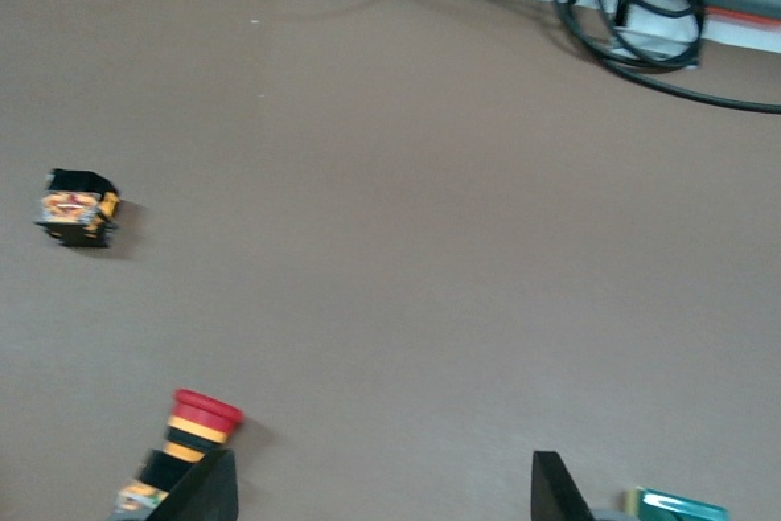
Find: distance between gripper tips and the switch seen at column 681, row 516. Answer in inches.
Approx. 6.4 inches.
